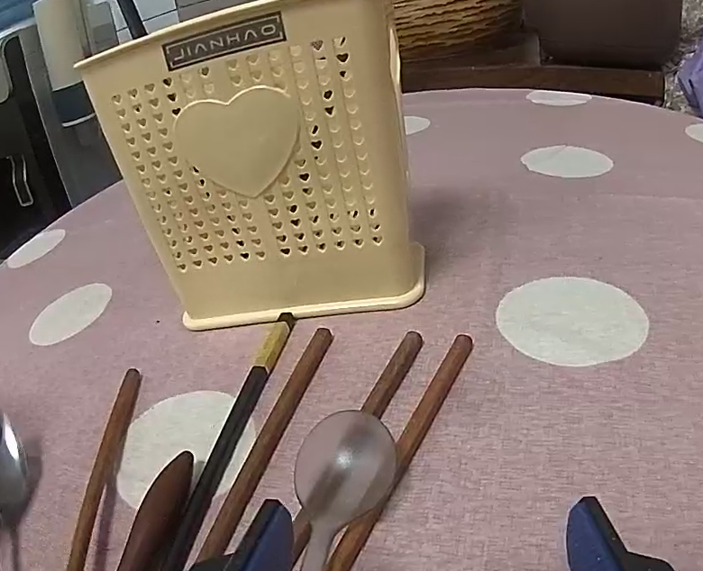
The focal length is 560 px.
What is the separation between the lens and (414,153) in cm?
46.1

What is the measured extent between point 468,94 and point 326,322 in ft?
1.442

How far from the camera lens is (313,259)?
10.54 inches

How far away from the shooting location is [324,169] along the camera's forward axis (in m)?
0.240

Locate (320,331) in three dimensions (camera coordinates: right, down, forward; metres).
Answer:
(-0.015, 0.022, 0.260)

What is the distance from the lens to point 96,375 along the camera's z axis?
0.937 ft

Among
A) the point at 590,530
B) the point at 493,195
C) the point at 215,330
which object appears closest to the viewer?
the point at 590,530

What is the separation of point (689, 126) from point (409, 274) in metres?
0.363

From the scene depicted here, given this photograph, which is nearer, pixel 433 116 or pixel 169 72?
pixel 169 72

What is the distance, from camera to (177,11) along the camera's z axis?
91.3cm

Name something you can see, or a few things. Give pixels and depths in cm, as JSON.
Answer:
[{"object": "black chopstick", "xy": [226, 443], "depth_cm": 21.6}, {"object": "dark wooden spoon", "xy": [154, 515], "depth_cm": 17.9}, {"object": "round table", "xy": [699, 371], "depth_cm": 19.5}, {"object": "cream perforated utensil holder", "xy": [267, 182], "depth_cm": 24.5}, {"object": "pale translucent spoon", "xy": [343, 457], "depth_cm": 17.6}]

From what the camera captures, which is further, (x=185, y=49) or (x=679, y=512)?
(x=185, y=49)

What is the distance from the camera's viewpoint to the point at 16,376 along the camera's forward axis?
0.307 m

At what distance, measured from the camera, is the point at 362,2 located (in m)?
0.195

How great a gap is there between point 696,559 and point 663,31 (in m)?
0.735

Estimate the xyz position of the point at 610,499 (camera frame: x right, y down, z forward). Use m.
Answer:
(0.085, 0.070, 0.159)

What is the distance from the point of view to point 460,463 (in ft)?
0.613

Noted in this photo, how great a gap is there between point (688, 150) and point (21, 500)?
0.516m
